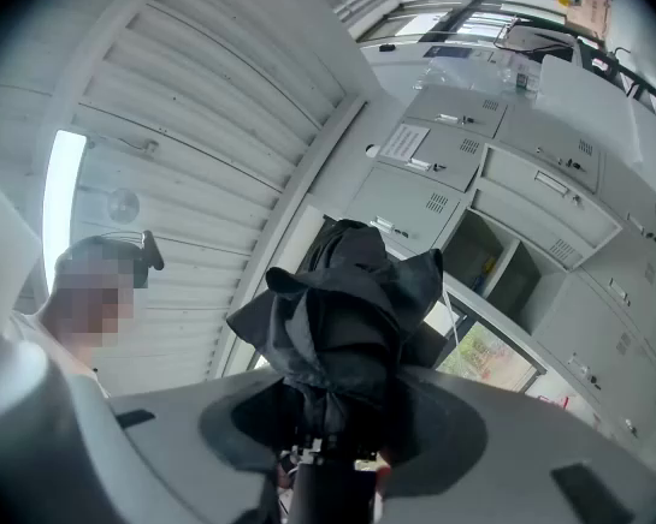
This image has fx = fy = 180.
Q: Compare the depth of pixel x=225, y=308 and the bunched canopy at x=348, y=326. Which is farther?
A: pixel x=225, y=308
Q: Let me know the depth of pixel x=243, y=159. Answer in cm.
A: 133.5
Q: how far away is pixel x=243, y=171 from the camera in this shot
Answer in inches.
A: 54.6
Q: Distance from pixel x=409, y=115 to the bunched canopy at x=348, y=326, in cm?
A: 103.2
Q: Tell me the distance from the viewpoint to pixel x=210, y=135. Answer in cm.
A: 107.1
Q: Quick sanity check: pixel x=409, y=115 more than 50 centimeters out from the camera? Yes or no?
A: Yes
